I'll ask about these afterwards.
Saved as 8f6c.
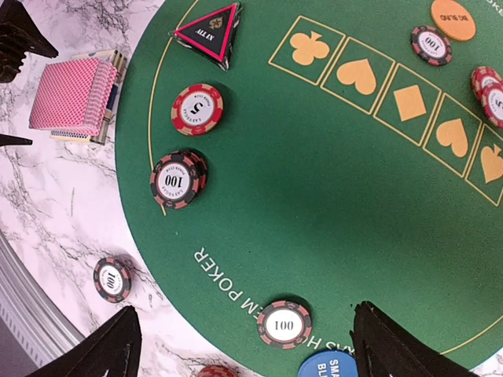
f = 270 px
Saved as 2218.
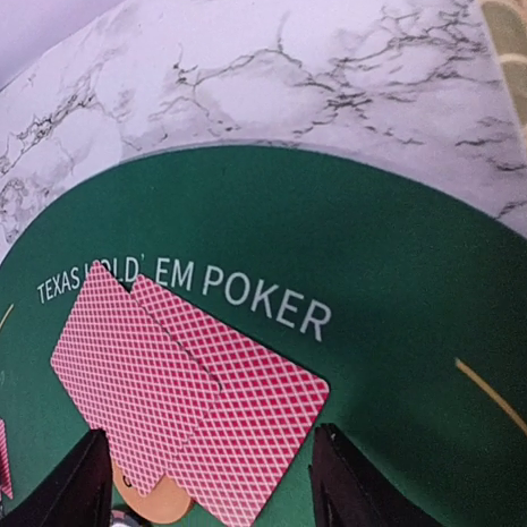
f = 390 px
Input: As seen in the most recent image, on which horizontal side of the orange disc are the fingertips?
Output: Right.
